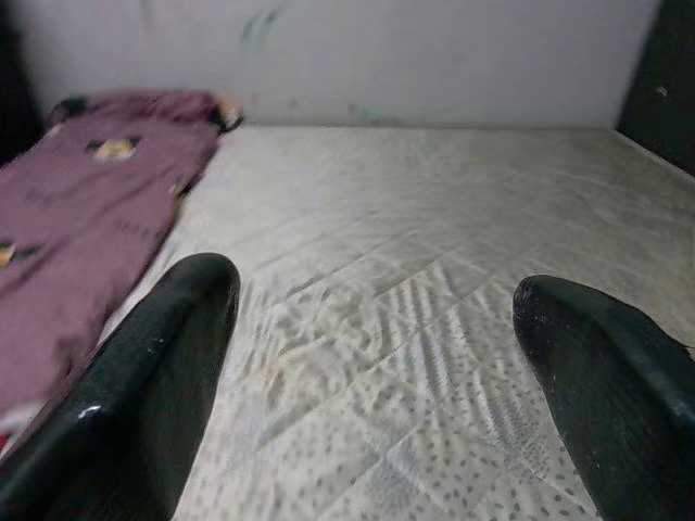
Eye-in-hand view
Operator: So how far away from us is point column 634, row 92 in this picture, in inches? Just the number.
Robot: 49.9
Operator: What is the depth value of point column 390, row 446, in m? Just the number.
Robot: 0.478
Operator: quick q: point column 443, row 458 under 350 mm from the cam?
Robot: no
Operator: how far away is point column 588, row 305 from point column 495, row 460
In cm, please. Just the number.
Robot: 45.5
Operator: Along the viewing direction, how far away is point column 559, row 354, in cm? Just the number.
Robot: 8.3
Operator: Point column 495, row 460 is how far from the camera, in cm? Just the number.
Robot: 46.6
